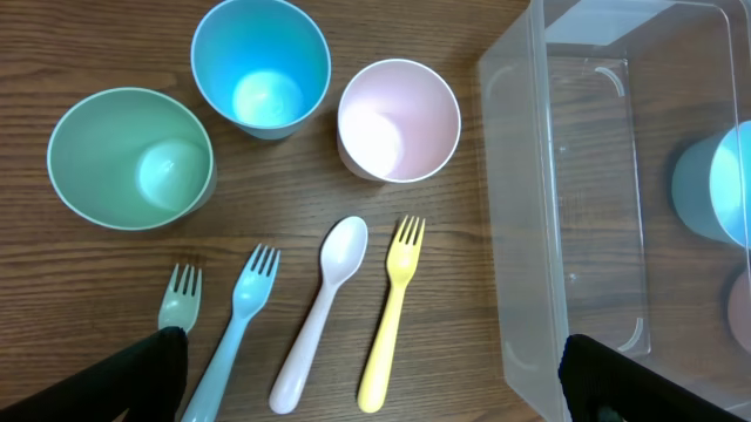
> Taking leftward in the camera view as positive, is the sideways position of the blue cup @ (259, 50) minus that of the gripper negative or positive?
Positive
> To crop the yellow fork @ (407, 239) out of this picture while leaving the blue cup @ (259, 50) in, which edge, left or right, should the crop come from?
Right
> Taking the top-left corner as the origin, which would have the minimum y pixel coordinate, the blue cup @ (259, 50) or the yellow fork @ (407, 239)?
The blue cup
